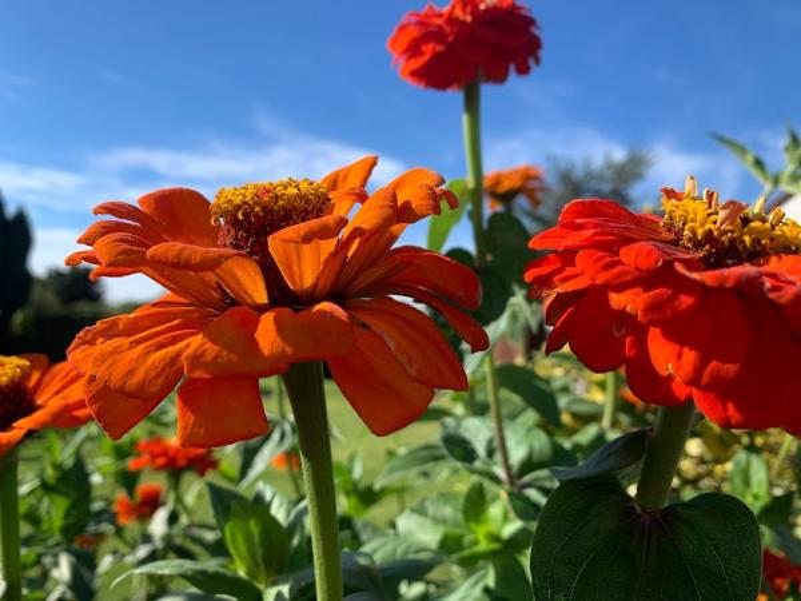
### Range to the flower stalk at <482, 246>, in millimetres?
That's 459mm.

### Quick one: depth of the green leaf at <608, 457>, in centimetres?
24.9cm from the camera.

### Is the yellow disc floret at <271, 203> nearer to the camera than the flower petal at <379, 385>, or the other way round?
Looks like the flower petal.

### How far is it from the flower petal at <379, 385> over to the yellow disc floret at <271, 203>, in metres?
Close to 0.061m.

